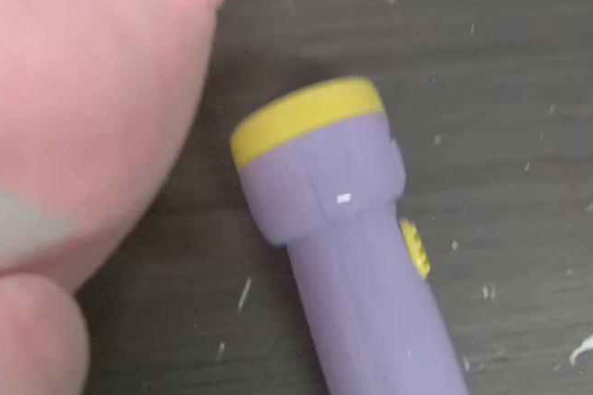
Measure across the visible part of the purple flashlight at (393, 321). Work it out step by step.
Real size: about 3.4 cm
Edge pixels: (315, 349), (438, 305)
Size in pixels = sqrt((438 - 315)^2 + (349 - 305)^2) = 131 px
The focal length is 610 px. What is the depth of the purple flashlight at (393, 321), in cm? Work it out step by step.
Distance = focal length * real size / size in pixels = 610 * 3.4 / 131 = 15.8 cm
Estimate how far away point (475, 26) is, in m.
0.211
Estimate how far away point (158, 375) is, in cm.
18.5
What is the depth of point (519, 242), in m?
0.199
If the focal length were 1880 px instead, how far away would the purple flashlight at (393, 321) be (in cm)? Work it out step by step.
Distance = focal length * real size / size in pixels = 1880 * 3.4 / 131 = 48.8 cm
